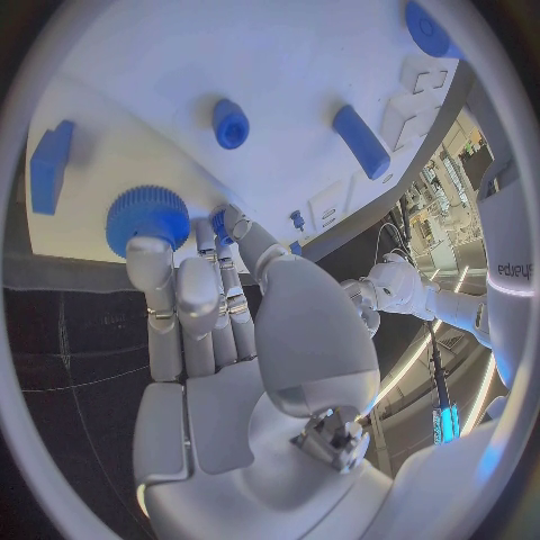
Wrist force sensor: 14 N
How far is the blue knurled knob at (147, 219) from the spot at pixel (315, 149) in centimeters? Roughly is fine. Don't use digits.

Twelve centimetres.

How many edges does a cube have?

Twelve

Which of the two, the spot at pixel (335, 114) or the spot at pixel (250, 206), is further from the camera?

The spot at pixel (250, 206).

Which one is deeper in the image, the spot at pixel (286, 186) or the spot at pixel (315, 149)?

The spot at pixel (286, 186).

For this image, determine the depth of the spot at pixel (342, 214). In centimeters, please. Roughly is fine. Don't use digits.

Twenty-six centimetres.

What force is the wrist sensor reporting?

14 N

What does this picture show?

A wide-angle view of a grey robot hand reaching toward a white panel fitted with blue parts.

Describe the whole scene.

A grey robotic hand with jointed fingers reaches toward a white panel that has several blue pieces on it, including a round ridged one. Another white robot hand and arm are visible to the right, along with part of a white robot body. Behind them is an indoor space with bright strips of light, and the lower left is mostly dark.

